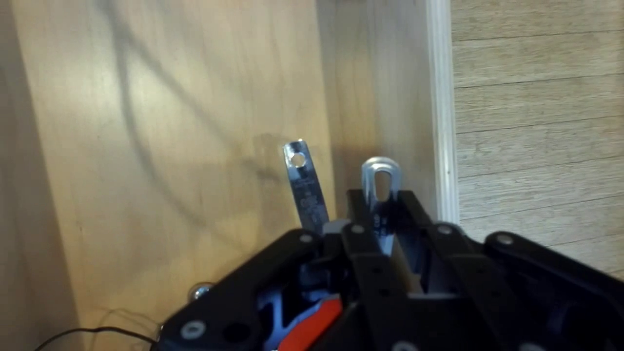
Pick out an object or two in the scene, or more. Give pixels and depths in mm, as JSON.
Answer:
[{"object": "metal handle", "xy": [369, 179], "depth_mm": 169}, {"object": "steel handle", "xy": [307, 195], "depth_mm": 213}]

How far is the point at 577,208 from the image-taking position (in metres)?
1.146

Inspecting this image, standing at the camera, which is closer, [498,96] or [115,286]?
[115,286]

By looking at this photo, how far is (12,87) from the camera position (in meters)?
0.217

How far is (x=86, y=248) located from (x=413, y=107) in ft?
0.745

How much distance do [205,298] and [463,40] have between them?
109.8cm

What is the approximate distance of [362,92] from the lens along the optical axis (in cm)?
25.4

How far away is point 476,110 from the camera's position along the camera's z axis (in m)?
1.040

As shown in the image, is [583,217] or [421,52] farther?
[583,217]

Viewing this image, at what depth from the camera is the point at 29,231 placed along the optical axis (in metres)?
0.230

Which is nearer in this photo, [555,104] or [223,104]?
[223,104]

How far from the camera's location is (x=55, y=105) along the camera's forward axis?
0.732ft

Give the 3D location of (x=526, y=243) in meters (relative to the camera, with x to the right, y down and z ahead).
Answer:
(0.070, 0.022, 0.119)

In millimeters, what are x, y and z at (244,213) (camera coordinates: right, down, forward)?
(-50, 26, 254)

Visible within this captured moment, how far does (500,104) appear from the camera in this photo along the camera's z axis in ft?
3.448

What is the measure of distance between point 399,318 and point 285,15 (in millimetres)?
218

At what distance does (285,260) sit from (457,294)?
0.160ft

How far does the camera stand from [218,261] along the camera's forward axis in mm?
256
